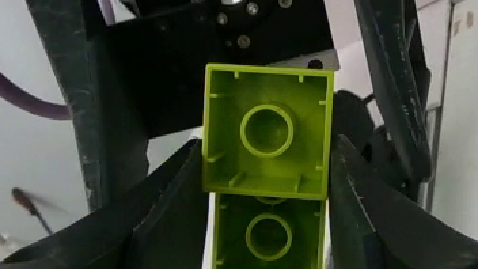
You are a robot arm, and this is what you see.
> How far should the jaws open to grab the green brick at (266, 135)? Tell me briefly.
The width across the green brick at (266, 135) works out to 3.1 centimeters.
